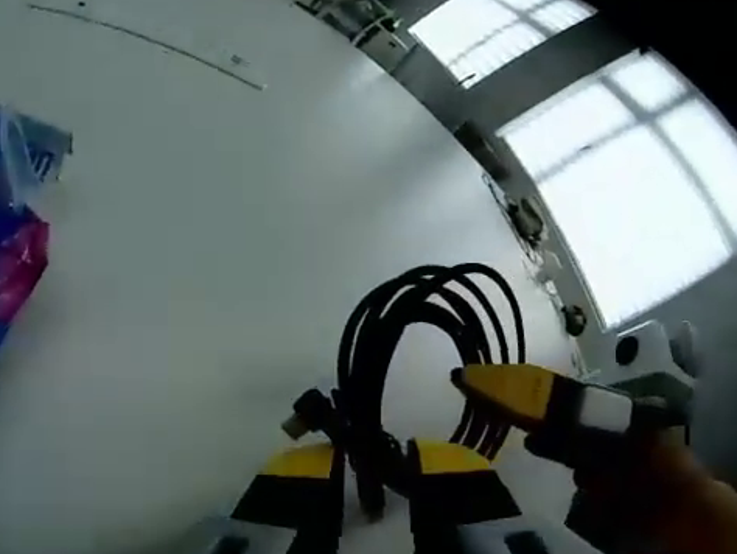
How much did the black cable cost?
The photo can't show its price.
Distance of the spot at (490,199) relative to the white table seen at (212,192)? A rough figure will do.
97 cm
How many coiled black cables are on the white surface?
One coiled cable.
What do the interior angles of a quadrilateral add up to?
The interior angles of a quadrilateral add up to 360 degrees.
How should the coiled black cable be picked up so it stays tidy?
Grip the whole bundle where the loops are gathered together, so that the coil doesn't come undone.
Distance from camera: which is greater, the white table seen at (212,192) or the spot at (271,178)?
the spot at (271,178)
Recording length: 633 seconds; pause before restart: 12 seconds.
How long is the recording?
The recording is 633 seconds long.
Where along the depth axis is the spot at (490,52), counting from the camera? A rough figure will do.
257 cm
